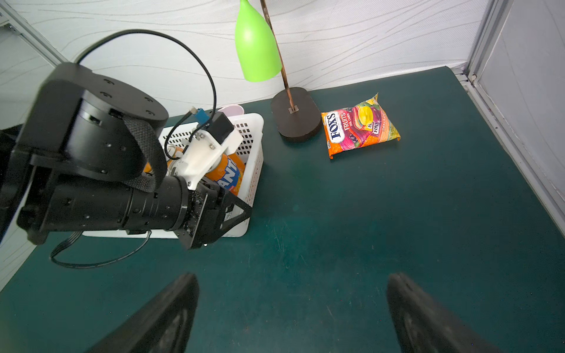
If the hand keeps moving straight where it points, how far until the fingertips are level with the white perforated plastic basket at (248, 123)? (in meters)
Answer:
0.383
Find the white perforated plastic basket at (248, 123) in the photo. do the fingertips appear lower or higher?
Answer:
Lower
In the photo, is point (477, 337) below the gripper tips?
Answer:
Yes
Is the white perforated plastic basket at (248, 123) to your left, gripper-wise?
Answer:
Yes
